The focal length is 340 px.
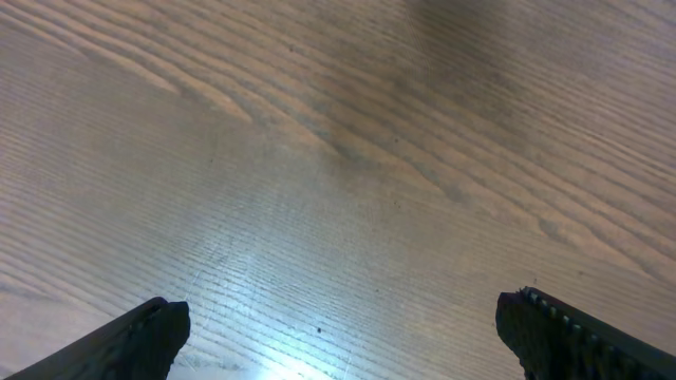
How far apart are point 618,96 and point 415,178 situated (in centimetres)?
17.9

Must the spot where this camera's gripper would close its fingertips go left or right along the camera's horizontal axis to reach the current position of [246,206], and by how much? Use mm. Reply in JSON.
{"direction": "left", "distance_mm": 72}

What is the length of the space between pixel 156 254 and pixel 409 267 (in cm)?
19.6

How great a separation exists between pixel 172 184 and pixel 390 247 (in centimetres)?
17.5

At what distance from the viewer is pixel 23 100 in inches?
10.18

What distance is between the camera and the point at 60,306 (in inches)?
10.29

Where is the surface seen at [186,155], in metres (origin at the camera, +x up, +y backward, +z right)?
(0.027, -0.263, -0.119)

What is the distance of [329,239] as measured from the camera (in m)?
0.27

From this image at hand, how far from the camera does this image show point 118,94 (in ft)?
0.85

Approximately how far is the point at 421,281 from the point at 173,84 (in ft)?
0.81

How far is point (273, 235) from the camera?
266 millimetres

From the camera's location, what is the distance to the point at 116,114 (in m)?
0.26

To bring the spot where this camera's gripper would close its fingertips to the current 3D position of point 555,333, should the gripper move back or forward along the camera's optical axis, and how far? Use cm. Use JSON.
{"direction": "back", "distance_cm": 2.1}

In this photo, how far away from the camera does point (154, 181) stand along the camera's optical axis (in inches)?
10.34

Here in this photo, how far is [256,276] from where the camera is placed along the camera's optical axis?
26.6 cm

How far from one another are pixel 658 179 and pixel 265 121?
319 millimetres

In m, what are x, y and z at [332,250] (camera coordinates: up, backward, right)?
(-0.047, -0.268, -0.007)

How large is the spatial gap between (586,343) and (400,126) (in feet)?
0.71

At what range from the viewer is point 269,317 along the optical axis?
0.27 m

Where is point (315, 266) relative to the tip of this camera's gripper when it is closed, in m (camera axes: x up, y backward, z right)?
(-0.025, -0.172, -0.019)

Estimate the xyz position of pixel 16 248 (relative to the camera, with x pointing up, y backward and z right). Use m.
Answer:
(-0.044, -0.260, -0.249)

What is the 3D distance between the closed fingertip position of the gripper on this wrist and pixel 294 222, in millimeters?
175
